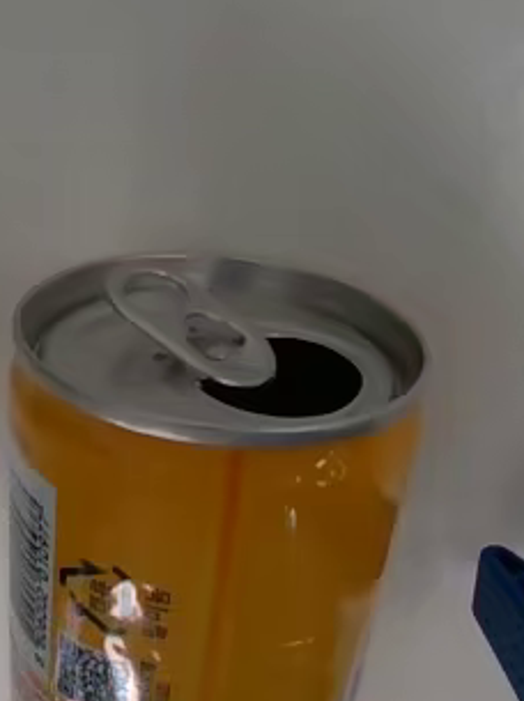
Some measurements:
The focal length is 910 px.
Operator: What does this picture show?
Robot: An opened drink can with printed sides stands in front of a plain pale background, with part of a dark blue object at the right edge.
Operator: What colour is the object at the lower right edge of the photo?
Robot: Dark blue.
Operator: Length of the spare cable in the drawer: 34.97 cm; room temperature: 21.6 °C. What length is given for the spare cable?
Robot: The spare cable's length is given as 34.97 cm.
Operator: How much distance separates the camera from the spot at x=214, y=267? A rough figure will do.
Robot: Around 14 centimetres.
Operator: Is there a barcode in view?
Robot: Yes, at the left.
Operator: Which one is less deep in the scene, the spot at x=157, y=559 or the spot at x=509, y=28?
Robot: The spot at x=157, y=559.
